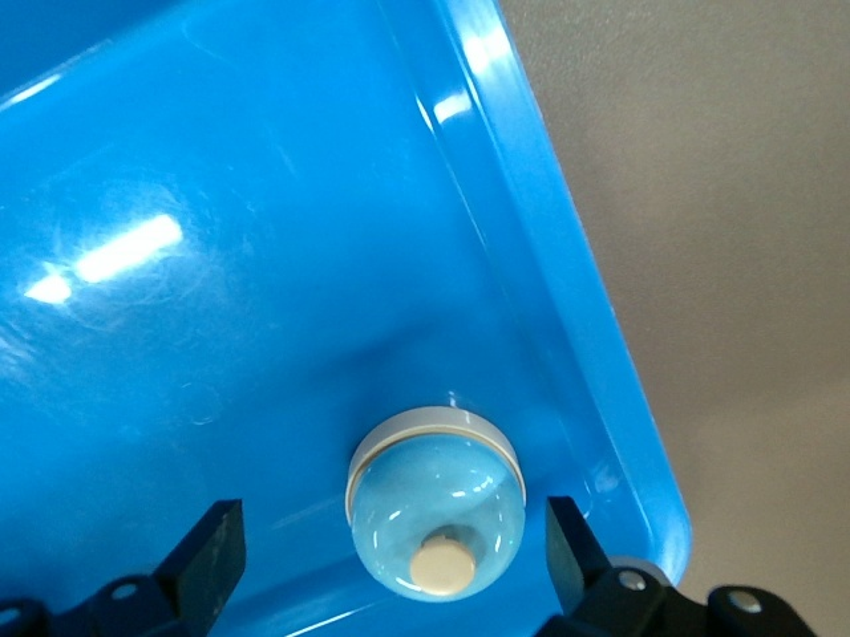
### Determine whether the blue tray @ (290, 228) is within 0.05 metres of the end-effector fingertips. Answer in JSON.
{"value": false}

